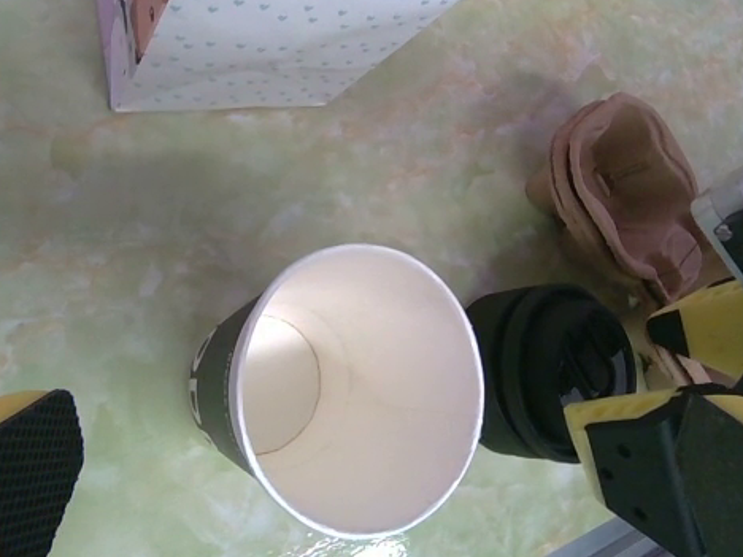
Input: Would at least one of these be false in the camera view: 'the round black lid is right of the gripper', 'the gripper is left of the round black lid'?
(1) yes
(2) no
Output: 2
Input: To approach the takeout coffee cup from the side facing the round black lid, do I come in from the right or left, in the camera view?
(1) left
(2) right
Output: 2
